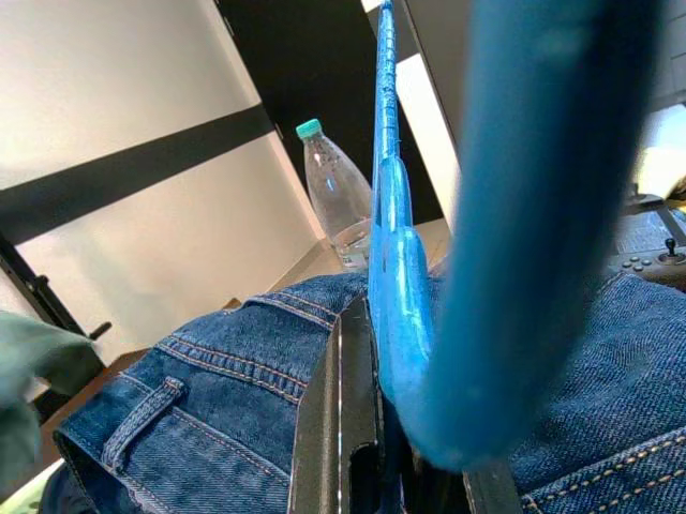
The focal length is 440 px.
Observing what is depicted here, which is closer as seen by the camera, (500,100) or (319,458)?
(500,100)

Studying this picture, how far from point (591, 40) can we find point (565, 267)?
0.02 metres

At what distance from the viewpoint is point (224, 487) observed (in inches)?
6.75

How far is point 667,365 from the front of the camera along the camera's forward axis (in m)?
0.13

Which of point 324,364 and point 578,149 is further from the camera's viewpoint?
point 324,364

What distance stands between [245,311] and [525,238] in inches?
7.28

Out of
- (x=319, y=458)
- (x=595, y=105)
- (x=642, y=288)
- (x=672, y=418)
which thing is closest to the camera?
(x=595, y=105)

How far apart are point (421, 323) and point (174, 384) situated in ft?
0.61

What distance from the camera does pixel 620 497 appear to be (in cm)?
11.0

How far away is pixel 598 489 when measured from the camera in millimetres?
113

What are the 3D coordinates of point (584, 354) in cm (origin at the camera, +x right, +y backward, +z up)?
(8.3, -14.7, -3.7)

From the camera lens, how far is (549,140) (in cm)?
3.6

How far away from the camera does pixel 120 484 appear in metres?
0.21

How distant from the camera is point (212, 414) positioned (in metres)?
0.20

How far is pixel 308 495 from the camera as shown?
59 mm

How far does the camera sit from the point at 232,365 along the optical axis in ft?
0.65

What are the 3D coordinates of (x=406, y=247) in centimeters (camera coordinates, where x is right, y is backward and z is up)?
(1.1, -7.2, 0.0)

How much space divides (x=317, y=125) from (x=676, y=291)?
44.3 centimetres

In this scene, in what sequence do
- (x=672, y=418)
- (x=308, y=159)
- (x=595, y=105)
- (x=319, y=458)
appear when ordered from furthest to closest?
(x=308, y=159) > (x=672, y=418) > (x=319, y=458) > (x=595, y=105)

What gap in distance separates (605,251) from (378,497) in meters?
0.05

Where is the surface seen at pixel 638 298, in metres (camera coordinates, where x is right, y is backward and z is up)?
(0.113, -0.165, -0.019)

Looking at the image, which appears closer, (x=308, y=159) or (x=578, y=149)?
(x=578, y=149)

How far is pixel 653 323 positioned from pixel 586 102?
146 mm
